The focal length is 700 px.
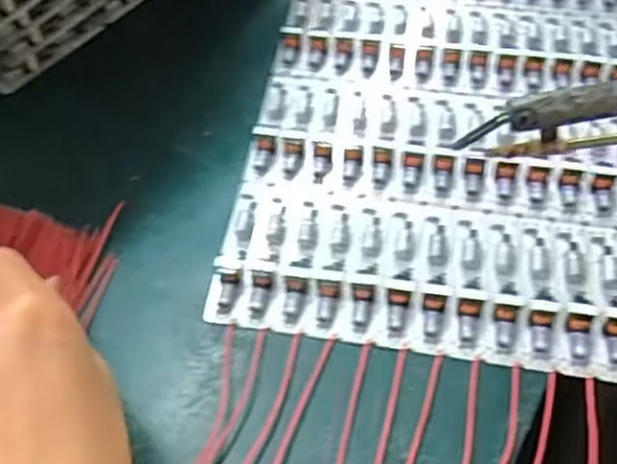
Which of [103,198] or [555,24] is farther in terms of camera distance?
[555,24]

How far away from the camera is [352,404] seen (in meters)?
0.286

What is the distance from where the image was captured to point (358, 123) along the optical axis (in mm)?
358

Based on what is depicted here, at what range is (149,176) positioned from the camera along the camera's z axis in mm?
355

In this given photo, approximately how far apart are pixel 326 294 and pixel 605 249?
128 millimetres

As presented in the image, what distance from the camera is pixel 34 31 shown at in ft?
1.281

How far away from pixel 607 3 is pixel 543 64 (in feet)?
0.218

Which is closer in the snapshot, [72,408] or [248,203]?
[72,408]

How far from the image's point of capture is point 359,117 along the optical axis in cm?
36.2

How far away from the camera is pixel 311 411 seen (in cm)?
28.6

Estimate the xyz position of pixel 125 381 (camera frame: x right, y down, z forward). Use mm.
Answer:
(-76, 61, 295)

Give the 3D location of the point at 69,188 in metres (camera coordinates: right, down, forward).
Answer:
(-0.125, -0.023, 0.362)

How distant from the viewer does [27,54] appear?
391 millimetres

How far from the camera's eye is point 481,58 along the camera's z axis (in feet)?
1.213

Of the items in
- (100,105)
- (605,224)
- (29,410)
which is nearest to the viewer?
(29,410)

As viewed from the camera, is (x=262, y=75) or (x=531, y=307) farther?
(x=262, y=75)

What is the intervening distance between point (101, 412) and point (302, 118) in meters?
0.191

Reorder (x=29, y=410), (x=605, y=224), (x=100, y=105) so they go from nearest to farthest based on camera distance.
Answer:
(x=29, y=410) < (x=605, y=224) < (x=100, y=105)

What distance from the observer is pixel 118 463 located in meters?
0.222

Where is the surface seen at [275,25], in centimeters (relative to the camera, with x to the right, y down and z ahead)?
(-1.9, -12.1, 40.1)

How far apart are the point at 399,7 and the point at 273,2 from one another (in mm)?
78

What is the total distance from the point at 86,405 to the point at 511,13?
0.314m

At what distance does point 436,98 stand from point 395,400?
6.43 inches
